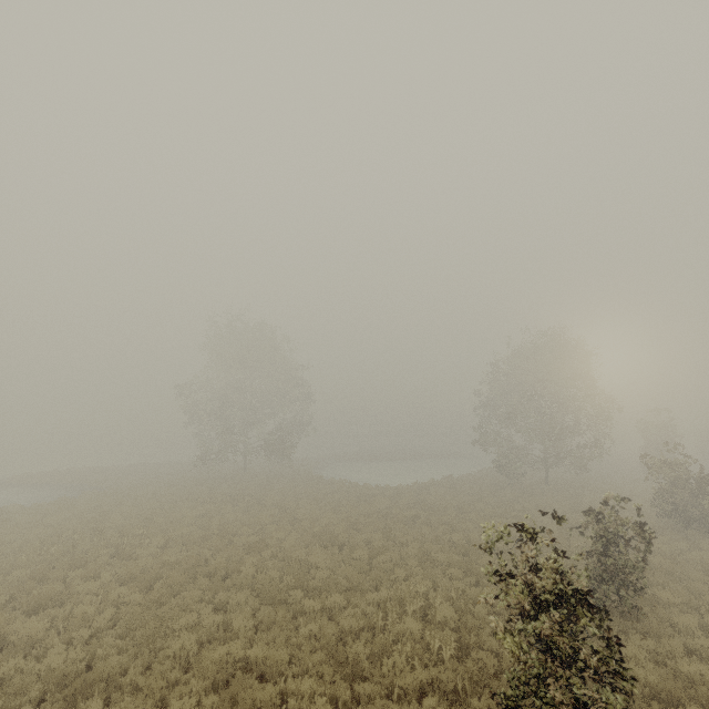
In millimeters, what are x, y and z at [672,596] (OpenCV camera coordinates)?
(10283, 7815, 11445)

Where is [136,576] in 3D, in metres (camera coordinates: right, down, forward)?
(-8.17, 8.33, 13.30)

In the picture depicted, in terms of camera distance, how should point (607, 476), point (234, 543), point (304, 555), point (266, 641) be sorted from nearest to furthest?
point (266, 641) → point (304, 555) → point (234, 543) → point (607, 476)

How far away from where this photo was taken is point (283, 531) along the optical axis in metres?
18.5

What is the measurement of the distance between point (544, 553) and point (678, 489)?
9.74 meters

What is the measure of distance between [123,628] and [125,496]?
20792 mm

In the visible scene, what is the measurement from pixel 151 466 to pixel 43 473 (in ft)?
34.7

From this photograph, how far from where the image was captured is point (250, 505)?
24.2m

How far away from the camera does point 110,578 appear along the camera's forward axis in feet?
41.1

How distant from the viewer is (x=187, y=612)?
405 inches

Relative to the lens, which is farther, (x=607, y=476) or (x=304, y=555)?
(x=607, y=476)

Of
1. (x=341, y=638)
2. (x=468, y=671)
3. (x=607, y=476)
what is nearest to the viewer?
(x=468, y=671)

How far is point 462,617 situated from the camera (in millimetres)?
9789

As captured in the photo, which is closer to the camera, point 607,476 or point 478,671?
point 478,671

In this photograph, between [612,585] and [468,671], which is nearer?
[468,671]

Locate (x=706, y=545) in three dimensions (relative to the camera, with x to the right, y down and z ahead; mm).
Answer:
(15844, 8608, 15969)
